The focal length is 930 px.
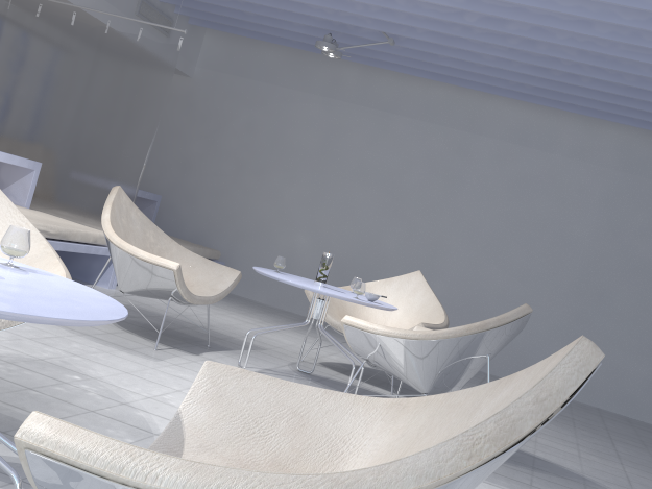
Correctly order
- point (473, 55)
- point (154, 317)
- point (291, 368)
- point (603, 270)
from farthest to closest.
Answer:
point (603, 270)
point (473, 55)
point (154, 317)
point (291, 368)

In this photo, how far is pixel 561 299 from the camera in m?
8.51

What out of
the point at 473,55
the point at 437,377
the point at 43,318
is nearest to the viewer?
the point at 43,318

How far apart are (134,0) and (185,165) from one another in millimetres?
1989

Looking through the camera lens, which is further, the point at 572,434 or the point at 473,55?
the point at 473,55

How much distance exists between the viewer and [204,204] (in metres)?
9.39

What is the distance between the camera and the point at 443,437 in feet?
5.53

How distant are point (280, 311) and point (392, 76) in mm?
2526

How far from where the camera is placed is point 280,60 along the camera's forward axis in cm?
929

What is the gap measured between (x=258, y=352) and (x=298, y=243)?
138 inches

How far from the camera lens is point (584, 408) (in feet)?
26.2

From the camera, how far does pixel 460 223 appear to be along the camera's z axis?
8765 mm

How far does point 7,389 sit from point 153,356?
1.44 metres

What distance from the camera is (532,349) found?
8.54 meters

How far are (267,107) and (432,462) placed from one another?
27.2 feet

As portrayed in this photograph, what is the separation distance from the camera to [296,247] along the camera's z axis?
29.9ft

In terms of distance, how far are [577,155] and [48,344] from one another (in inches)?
230

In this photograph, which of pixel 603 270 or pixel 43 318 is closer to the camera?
pixel 43 318

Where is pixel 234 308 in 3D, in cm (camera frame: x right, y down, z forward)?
(-79, 55, 793)

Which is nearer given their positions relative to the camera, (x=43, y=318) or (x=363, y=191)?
(x=43, y=318)

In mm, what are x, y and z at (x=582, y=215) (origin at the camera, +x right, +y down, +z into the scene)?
(2347, -267, 8506)

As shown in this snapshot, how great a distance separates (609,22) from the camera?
540cm

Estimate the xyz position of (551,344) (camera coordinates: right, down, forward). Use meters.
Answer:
(2.06, 0.92, 8.50)
